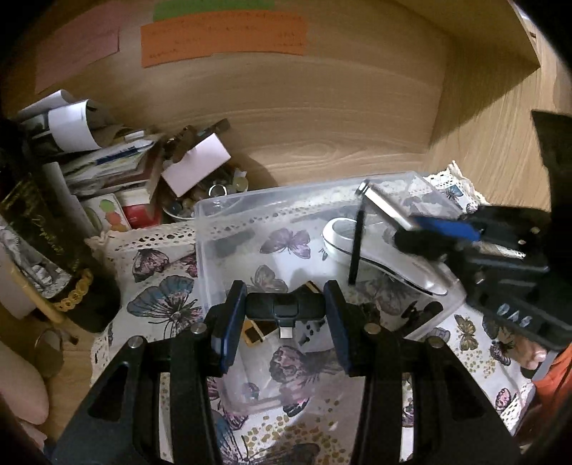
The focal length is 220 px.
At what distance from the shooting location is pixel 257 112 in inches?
10.03

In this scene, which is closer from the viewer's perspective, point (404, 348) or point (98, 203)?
point (404, 348)

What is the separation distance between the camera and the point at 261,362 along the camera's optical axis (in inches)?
5.68

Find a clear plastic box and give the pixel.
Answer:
(215,215)

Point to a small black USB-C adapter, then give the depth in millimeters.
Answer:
(285, 308), 112 millimeters

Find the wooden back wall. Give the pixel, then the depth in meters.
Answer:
(322, 107), 0.277 meters

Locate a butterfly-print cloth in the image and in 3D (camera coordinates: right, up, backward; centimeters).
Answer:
(161, 286), at (-11.8, -5.2, -17.8)

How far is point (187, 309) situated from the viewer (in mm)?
169

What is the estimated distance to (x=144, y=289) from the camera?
0.173 metres

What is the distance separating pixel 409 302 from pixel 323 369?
0.358 ft

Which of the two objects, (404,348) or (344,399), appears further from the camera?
(344,399)

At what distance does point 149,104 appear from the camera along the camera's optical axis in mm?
194

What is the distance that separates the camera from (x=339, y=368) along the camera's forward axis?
0.465 feet

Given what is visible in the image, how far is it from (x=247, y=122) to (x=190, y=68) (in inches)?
4.24

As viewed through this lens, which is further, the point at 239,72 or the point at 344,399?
the point at 239,72

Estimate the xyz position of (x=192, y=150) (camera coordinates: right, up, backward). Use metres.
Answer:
(-0.094, 0.081, -0.196)

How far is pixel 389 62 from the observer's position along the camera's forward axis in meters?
0.243

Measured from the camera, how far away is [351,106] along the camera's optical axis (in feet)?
0.946

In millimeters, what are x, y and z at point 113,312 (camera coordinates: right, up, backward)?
(-167, -79, -152)

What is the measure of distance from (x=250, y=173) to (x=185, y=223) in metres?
0.141

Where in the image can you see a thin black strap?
(356, 247)

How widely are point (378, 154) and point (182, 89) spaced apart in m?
0.339

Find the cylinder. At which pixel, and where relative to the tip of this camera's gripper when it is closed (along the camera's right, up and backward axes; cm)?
(384, 202), offset (6.8, 5.4, -0.9)
